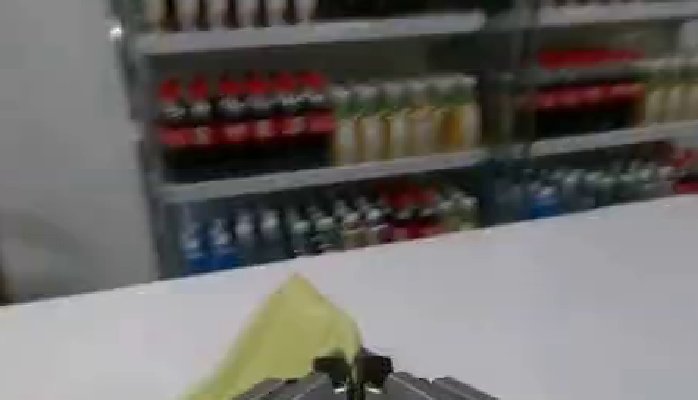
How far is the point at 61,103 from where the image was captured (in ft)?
5.448

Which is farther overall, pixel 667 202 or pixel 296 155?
pixel 296 155

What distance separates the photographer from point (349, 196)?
1628mm

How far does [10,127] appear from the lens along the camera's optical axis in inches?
64.58

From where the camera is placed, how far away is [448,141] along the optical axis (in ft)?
4.895

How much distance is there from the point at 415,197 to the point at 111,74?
1.059m

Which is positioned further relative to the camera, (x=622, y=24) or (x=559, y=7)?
(x=622, y=24)

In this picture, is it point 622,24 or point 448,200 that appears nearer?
point 448,200

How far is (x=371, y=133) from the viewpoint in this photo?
141.3 centimetres

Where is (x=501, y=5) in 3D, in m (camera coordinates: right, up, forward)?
(0.385, 0.493, 1.372)

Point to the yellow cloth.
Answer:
(273, 342)

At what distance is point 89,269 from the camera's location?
181.9 centimetres

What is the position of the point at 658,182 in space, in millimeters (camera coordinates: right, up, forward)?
(985, 54, 1706)

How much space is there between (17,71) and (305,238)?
1084 mm

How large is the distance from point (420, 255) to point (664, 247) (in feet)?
0.947

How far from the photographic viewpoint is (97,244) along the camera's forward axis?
1802 millimetres

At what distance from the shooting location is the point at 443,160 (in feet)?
4.777

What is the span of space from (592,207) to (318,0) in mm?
1055
